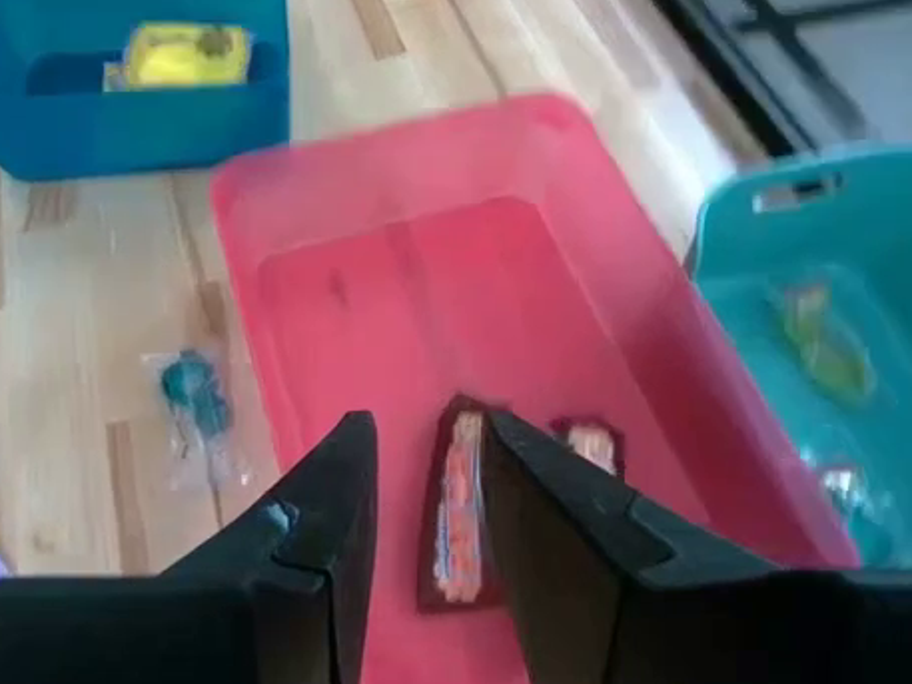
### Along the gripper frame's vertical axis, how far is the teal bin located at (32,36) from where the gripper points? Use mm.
91 millimetres up.

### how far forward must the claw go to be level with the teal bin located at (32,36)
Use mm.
356 millimetres.

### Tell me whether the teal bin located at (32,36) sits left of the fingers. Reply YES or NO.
YES.

